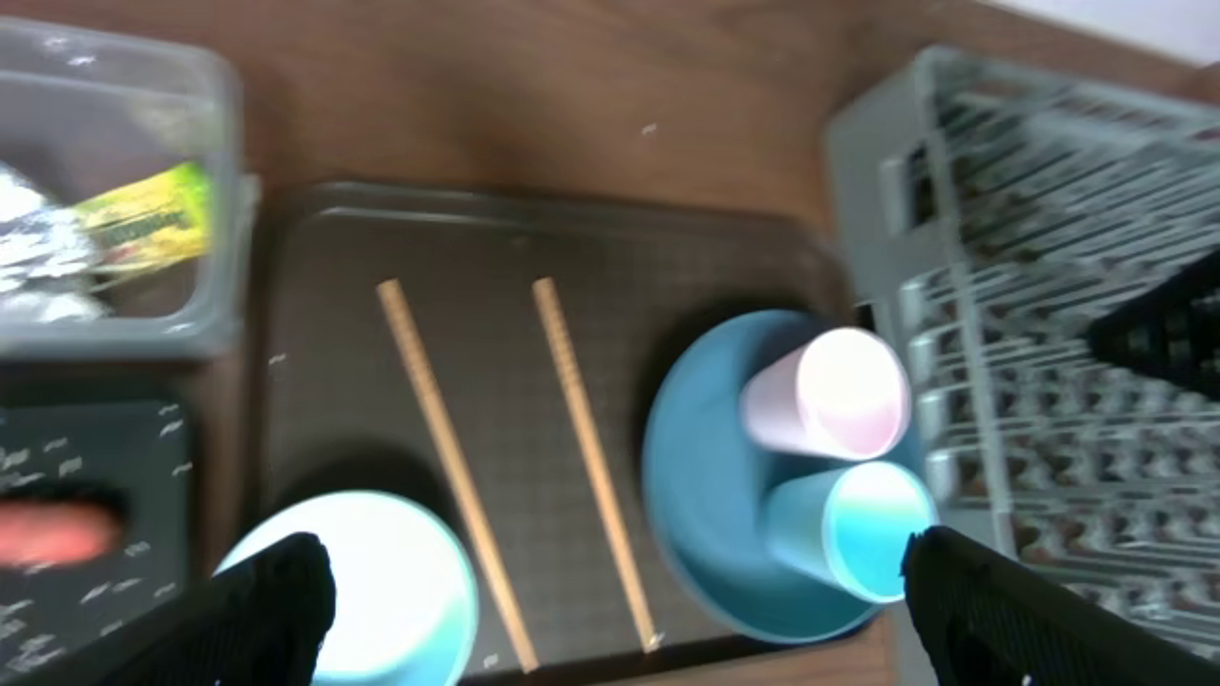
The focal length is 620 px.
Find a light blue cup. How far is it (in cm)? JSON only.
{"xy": [401, 637], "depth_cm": 32.3}
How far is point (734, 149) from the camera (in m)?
0.48
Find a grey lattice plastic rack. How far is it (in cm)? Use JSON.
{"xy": [1026, 178], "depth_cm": 53.9}
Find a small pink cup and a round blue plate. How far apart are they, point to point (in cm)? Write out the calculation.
Small pink cup: pixel (828, 399), depth ≈ 37.9 cm
Round blue plate: pixel (713, 475), depth ≈ 41.1 cm
Offset across the image ≈ 8.4 cm
Depth offset = 41.1 − 37.9 = 3.2 cm
Straight-line distance = √(offset across the image² + depth offset²) = √(8.4² + 3.2²) = 9.0 cm
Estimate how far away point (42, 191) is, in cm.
30.2
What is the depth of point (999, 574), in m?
0.07
